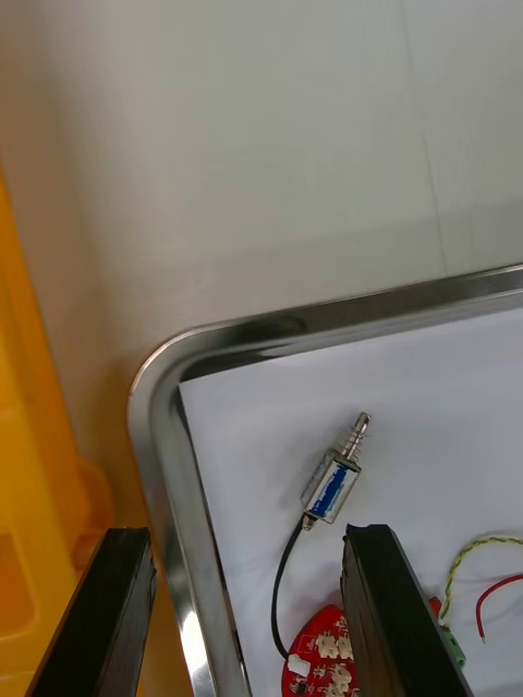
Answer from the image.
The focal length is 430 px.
please estimate depth for point (263, 673)
Report lengths in m.
Answer: 0.221 m.
Can you estimate how far point (404, 40) is from point (375, 31)? Report lengths in m.
Answer: 0.014 m.
Report the point-to-point distance between point (359, 143) and point (100, 133). Report lengths in m.
Answer: 0.118 m.
